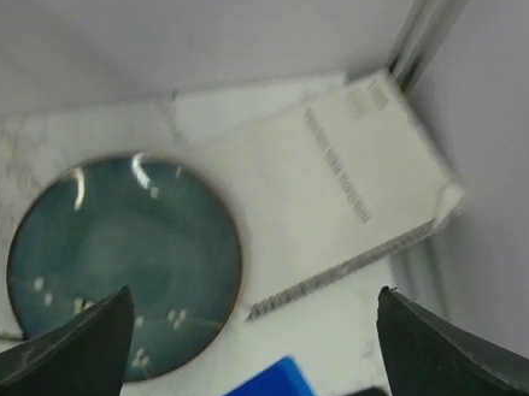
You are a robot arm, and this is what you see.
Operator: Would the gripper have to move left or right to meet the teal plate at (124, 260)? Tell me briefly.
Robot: From what I can see, left.
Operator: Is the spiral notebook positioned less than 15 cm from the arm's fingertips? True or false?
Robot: false
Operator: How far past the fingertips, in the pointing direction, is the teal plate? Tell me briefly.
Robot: 19.3 cm along the approach axis.
